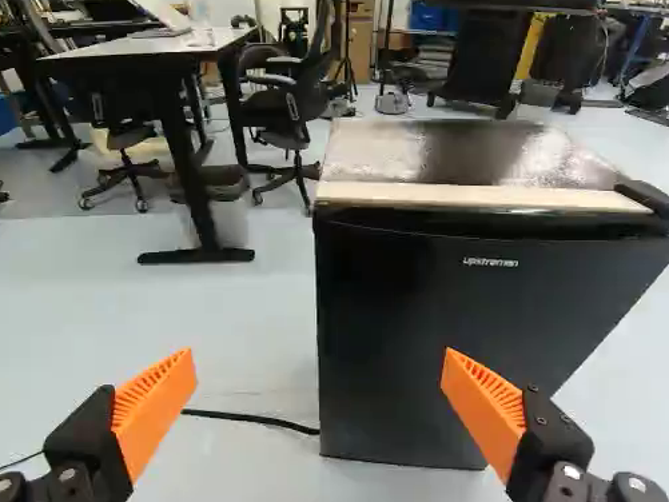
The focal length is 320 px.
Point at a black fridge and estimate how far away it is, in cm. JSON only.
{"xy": [395, 310], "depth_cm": 49.3}
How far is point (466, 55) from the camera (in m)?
3.303
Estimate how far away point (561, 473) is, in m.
0.104
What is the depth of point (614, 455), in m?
0.892
